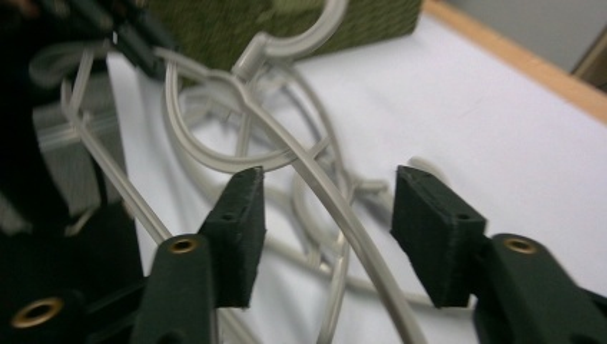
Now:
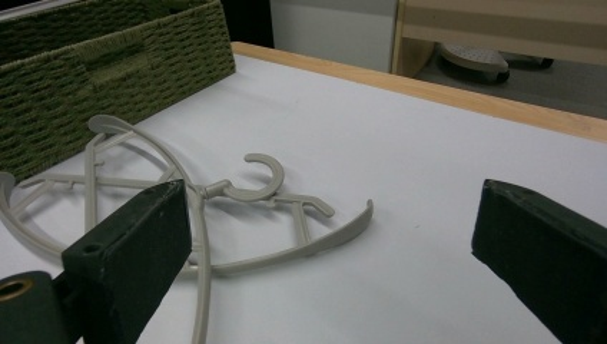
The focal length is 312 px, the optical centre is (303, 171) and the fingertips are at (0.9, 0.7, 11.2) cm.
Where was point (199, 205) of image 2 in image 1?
[348, 199]
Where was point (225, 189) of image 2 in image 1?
[380, 192]
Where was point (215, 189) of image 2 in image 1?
[371, 189]
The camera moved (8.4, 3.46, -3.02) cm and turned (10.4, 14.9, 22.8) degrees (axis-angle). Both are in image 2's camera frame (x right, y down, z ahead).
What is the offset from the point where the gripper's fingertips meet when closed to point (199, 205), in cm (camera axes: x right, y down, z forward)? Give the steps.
Same point in image 1: (348, 199)
Lens distortion: small
Corrected for the turn = (348, 199) rotated by (-10.4, -14.9, -22.8) degrees = (287, 252)
Disparity in x = 287 - 199 = 88 px
Pixels from centre = 287 - 303 = -16 px
Depth = (focal length · move right - pixels from centre · move ahead) / disparity = (312 · 8.4 - (-16) · (-3.02)) / 88 = (2620.8 - 48.32) / 88 = 2572.48 / 88 = 29.2 cm
Right of the camera = (x - centre x) · depth / focal length = (199 - 303) · 29.2 / 312 = -9.7 cm
Down from the camera = (y - centre y) · depth / focal length = (205 - 171) · 29.2 / 312 = 3.2 cm
Offset = (right, down, depth) - fingertips = (-9.7, 3.2, 29.2) - (0.9, 0.7, 11.2) = (-10.6, 2.5, 18.0) cm
Between the fingers? no
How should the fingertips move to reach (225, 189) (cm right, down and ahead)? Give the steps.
Same point in image 1: (380, 192)
Lens distortion: small
Corrected for the turn = (380, 192) rotated by (-10.4, -14.9, -22.8) degrees = (313, 232)
Disparity in x = 313 - 225 = 88 px
Pixels from centre = 313 - 303 = 10 px
Depth = (focal length · move right - pixels from centre · move ahead) / disparity = (312 · 8.4 - 10 · (-3.02)) / 88 = (2620.8 - (-30.2)) / 88 = 2651 / 88 = 30.1 cm
Right of the camera = (x - centre x) · depth / focal length = (225 - 303) · 30.1 / 312 = -7.5 cm
Down from the camera = (y - centre y) · depth / focal length = (189 - 171) · 30.1 / 312 = 1.7 cm
Offset = (right, down, depth) - fingertips = (-7.5, 1.7, 30.1) - (0.9, 0.7, 11.2) = (-8.4, 1.0, 18.9) cm
Between the fingers? no
